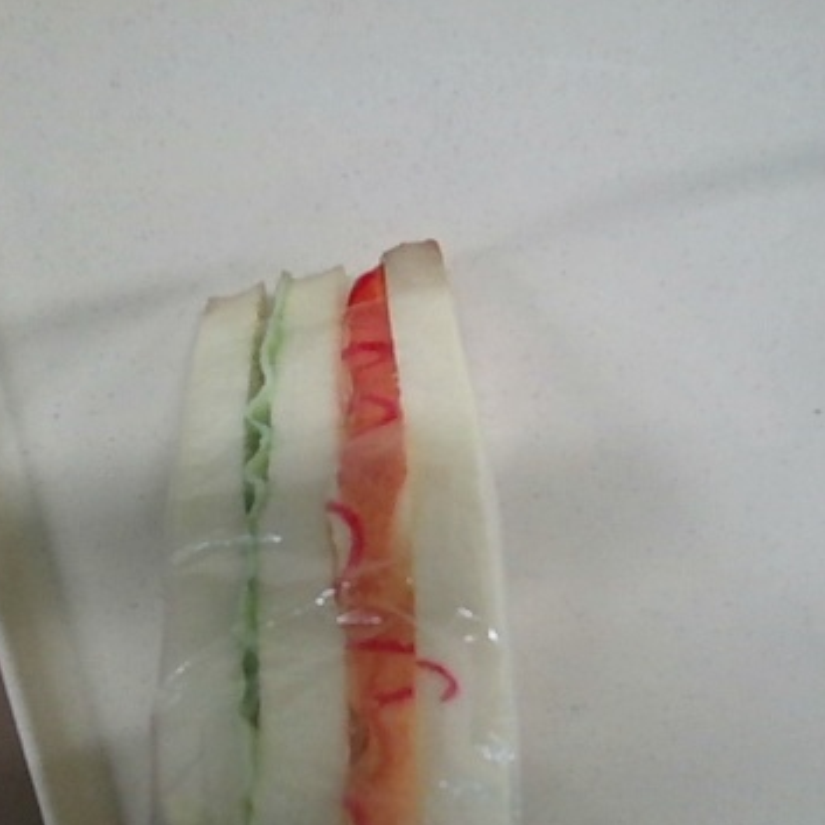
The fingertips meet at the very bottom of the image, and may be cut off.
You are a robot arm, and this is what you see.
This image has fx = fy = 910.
Estimate how much forward motion is left before the fingertips come level with the cream tray at (x=791, y=410). Answer in a sentence.
Answer:
The forward offset of the cream tray at (x=791, y=410) from the gripper's fingertips along the gripper's pointing direction is 35 mm.
How much should the hand move in the plane normal to the approach direction to point right at the cream tray at (x=791, y=410)? Answer in a sentence.
Answer:
The in-plane displacement between the gripper axis and the cream tray at (x=791, y=410) amounts to 89 mm right and 69 mm up.
